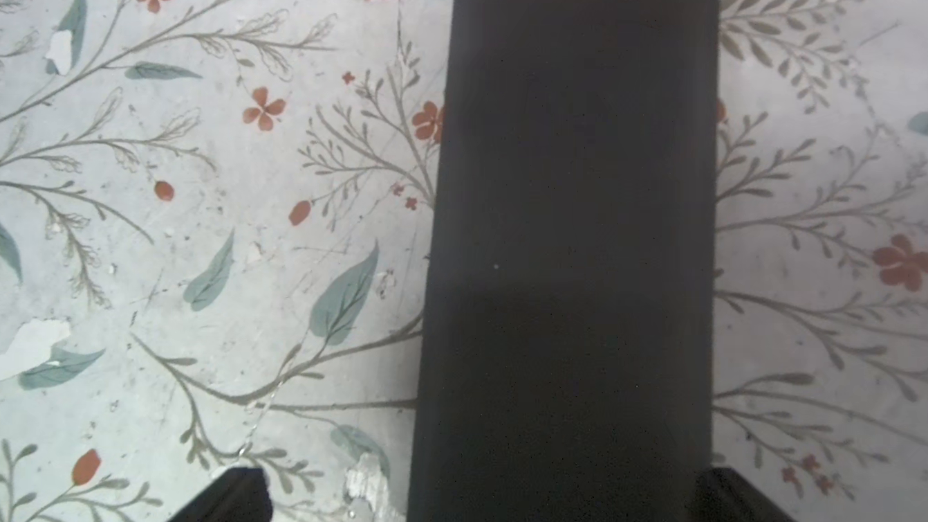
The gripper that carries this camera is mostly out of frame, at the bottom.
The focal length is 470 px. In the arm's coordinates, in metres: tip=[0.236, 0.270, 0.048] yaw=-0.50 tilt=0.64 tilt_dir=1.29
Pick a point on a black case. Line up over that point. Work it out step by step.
Black case: at (561, 455)
Spot straight below the gripper: (496, 464)
Offset right in the image ≈ 0.016 m
Offset up in the image ≈ 0.003 m
Image right, in the arm's axes = (cos(yaw), sin(yaw)) = (cos(-0.50), sin(-0.50)) = (0.878, -0.479)
Image up, in the arm's axes = (-sin(yaw), cos(yaw)) = (0.479, 0.878)
Move = offset right × image right + offset up × image up = 0.016 × (0.878, -0.479) + 0.003 × (0.479, 0.878) = (0.015, -0.005) m
Target = tip + move = (0.236, 0.270) + (0.015, -0.005) = (0.251, 0.265) m
Length of the move = √(0.015² + (-0.005)²) = 0.016 m
Already lined up (within 0.02 m)? 0.016 < 0.02, so yes
